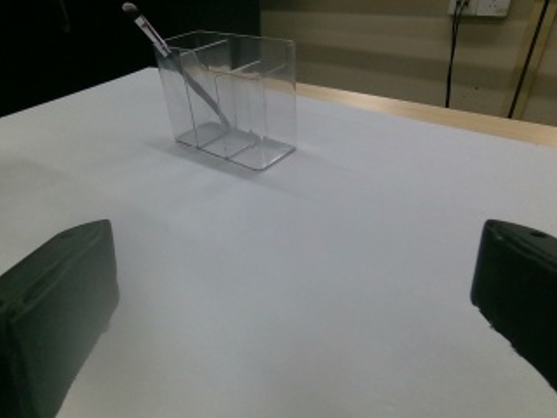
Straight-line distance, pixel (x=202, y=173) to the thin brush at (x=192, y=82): 8 cm.
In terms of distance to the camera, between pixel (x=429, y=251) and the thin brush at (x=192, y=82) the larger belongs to the thin brush at (x=192, y=82).
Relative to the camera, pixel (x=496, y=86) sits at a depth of 133 cm.
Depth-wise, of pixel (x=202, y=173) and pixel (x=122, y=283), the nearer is pixel (x=122, y=283).
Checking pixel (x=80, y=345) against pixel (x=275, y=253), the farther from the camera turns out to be pixel (x=275, y=253).
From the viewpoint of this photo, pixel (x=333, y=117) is 43 cm away.
